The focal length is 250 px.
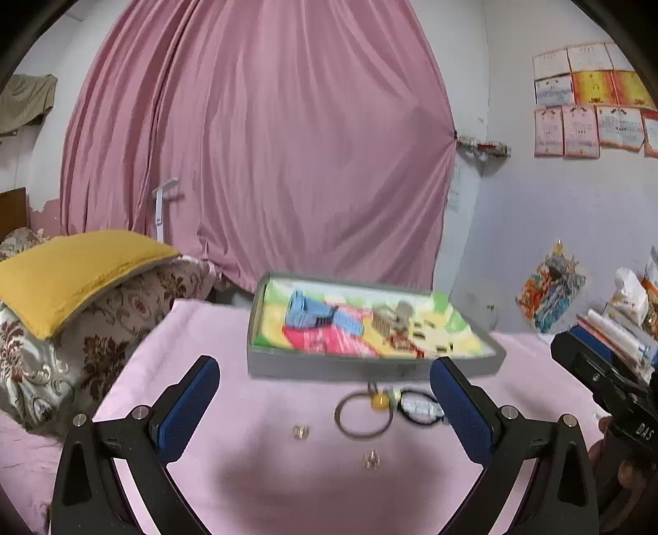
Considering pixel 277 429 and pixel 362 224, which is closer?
pixel 277 429

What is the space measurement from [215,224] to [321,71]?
95.4cm

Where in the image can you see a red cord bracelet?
(405, 344)

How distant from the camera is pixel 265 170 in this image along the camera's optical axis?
1112 mm

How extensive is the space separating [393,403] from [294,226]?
111.0 centimetres

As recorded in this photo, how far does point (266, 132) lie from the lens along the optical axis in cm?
103.3

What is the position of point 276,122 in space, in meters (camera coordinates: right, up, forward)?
(-0.231, 0.784, 1.017)

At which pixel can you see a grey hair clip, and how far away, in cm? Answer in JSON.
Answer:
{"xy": [391, 319], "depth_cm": 36.0}

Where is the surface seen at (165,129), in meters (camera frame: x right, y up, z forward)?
(-0.836, 0.820, 0.939)

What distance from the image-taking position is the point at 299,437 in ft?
0.59

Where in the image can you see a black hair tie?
(418, 408)

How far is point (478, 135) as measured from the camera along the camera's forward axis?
1.09 meters

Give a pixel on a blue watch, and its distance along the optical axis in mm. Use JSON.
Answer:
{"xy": [313, 315], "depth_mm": 320}

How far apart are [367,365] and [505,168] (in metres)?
1.38

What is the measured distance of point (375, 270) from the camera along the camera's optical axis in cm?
132.0

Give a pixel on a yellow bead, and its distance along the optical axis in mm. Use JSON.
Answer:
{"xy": [380, 401], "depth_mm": 218}

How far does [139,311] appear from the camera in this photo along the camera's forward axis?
0.51 m

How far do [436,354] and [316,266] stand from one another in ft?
3.35

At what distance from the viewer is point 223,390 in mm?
208

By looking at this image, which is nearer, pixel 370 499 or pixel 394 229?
pixel 370 499

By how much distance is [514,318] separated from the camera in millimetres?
925

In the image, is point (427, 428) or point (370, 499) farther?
point (427, 428)

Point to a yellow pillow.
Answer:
(70, 276)
